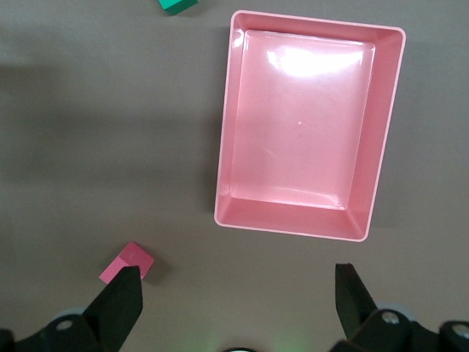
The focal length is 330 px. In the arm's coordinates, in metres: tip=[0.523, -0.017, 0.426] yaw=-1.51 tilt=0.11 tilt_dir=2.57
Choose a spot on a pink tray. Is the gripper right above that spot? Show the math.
Pink tray: pixel (312, 83)
Where the gripper would land: (267, 133)
Error right in the picture ≈ 0.077 m
Error up in the picture ≈ 0.086 m
Picture right, in the arm's axes = (cos(yaw), sin(yaw)) = (cos(-1.51), sin(-1.51)) = (0.061, -0.998)
Picture up, in the arm's axes = (-sin(yaw), cos(yaw)) = (0.998, 0.061)
Move = error right × picture right + error up × picture up = 0.077 × (0.061, -0.998) + 0.086 × (0.998, 0.061) = (0.091, -0.072) m
Target = tip + move = (0.523, -0.017) + (0.091, -0.072) = (0.614, -0.089) m
Length of the move = √(0.091² + (-0.072)²) = 0.116 m
Lined up (within 0.02 m)? 0.116 ≥ 0.02, so no
